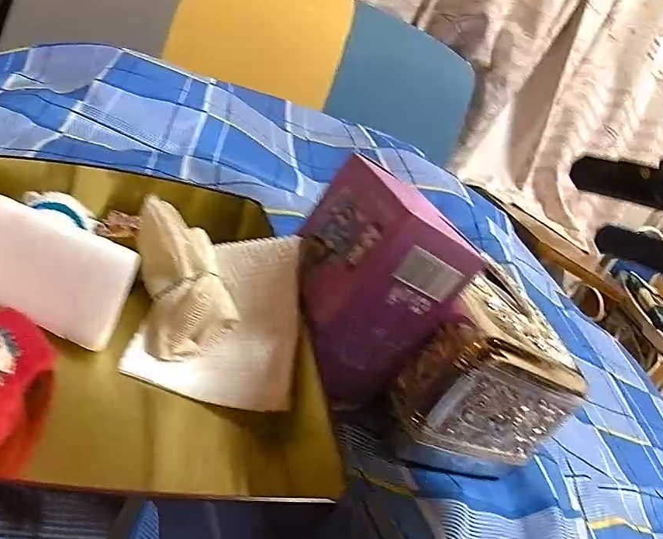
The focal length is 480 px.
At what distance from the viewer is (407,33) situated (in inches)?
43.89

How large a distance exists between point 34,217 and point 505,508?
0.342m

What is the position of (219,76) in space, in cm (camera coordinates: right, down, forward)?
(-22.4, -43.5, 97.5)

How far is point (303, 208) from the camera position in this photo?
0.571 m

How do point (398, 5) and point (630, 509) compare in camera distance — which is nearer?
point (630, 509)

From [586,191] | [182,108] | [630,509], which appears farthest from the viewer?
[182,108]

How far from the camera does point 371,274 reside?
9.28 inches

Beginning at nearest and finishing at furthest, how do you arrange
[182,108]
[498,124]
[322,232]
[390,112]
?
[322,232] → [182,108] → [390,112] → [498,124]

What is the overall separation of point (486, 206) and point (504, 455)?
0.752 metres

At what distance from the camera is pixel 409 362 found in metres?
0.273

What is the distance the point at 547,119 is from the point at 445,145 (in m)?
0.425

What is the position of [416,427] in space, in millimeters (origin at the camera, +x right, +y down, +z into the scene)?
(50, 88, 259)

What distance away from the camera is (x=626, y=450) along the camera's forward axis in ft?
1.564

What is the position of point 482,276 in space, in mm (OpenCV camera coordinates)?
(103, 1, 315)

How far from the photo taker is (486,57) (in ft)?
4.020

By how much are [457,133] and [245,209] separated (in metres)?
0.993

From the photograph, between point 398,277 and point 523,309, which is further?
point 523,309

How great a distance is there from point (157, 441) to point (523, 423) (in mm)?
218

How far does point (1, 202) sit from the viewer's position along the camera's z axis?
21.1 centimetres

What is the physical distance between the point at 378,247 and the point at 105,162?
1.210 ft

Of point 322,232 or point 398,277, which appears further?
point 322,232

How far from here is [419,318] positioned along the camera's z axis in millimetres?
257

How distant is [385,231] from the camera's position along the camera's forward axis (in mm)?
236
